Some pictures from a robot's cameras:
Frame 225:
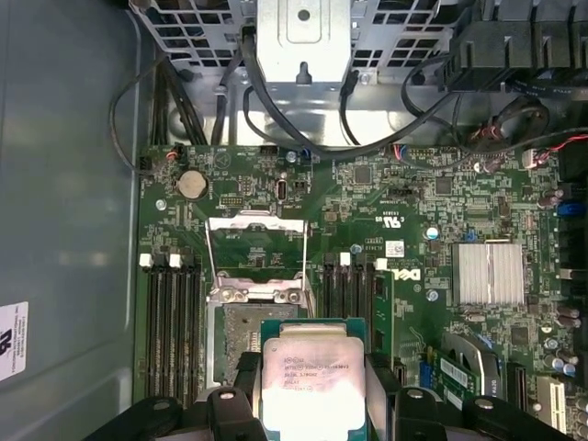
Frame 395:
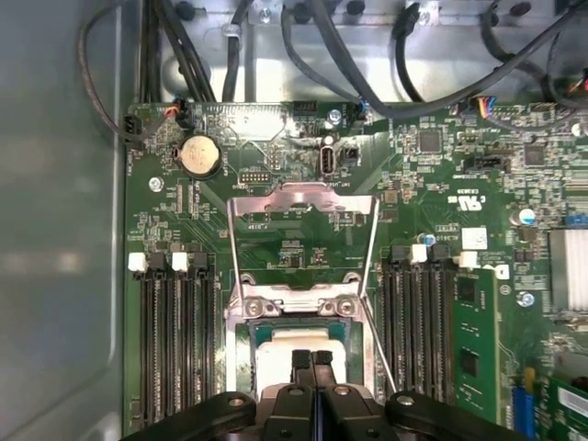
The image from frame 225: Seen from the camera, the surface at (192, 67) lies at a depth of 11 inches.
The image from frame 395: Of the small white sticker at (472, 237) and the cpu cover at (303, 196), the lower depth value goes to the cpu cover.
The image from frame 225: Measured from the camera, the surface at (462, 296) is 10 inches away.
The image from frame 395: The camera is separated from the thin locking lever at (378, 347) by 7 inches.
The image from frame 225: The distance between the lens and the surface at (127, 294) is 10 inches.
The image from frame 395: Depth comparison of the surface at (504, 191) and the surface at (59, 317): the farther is the surface at (504, 191).
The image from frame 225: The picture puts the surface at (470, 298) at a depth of 10 inches.
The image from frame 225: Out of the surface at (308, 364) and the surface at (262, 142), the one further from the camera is the surface at (262, 142).
